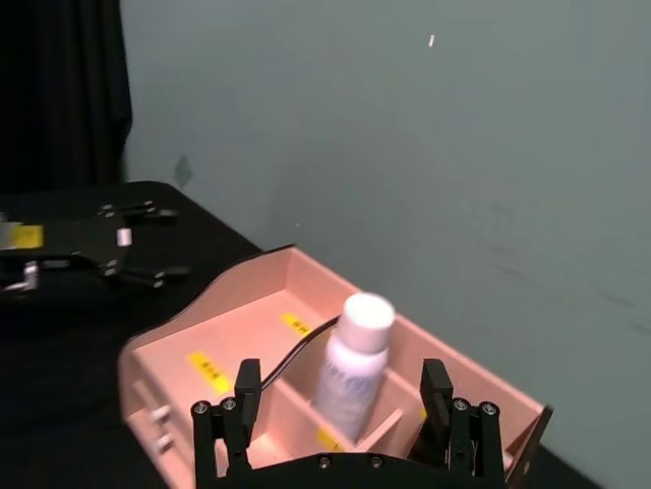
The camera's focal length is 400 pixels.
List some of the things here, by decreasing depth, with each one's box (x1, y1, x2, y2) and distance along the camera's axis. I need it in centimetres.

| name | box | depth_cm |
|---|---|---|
| pink storage box | [119, 247, 551, 489] | 41.6 |
| white bottle | [313, 292, 396, 442] | 26.0 |

